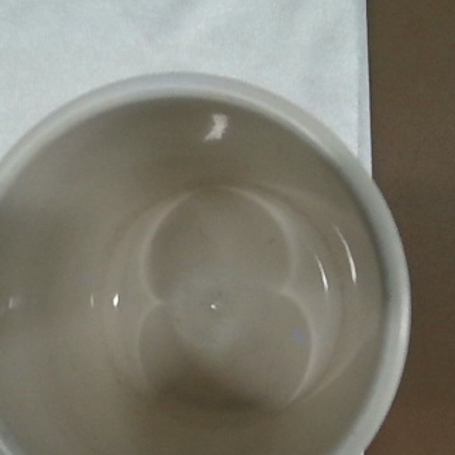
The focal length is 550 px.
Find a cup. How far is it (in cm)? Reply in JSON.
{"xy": [181, 292], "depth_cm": 17.0}
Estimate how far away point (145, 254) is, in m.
0.168
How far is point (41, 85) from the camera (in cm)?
28.3
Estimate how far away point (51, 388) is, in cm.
13.4
